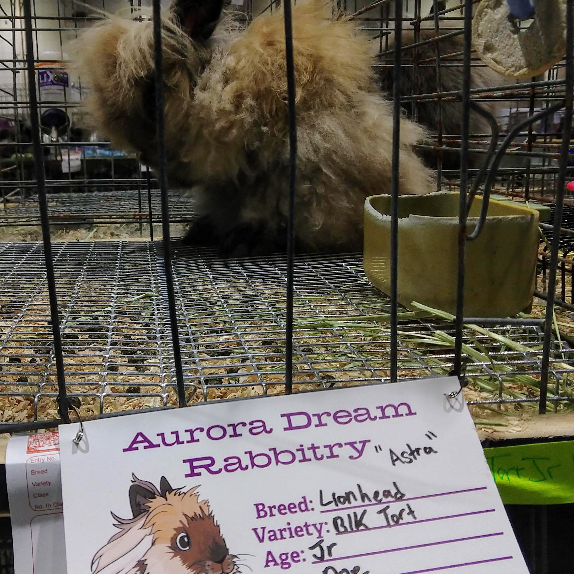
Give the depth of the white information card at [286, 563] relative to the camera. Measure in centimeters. It's about 28.1cm away.
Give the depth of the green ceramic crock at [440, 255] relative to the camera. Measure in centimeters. It's about 46.2cm away.
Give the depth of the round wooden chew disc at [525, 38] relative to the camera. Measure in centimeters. It's about 30.4cm away.
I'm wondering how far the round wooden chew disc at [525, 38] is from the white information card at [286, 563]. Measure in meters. roughly 0.231m
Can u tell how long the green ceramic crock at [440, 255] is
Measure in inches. About 4.3in, I think.
